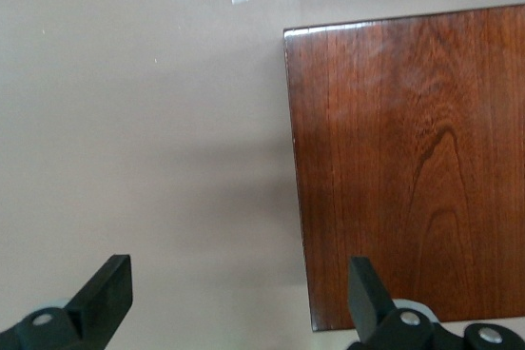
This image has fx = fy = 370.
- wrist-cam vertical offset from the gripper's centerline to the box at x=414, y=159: 9 millimeters up
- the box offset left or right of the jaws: 165 millimeters right
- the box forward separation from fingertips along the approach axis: 218 millimeters
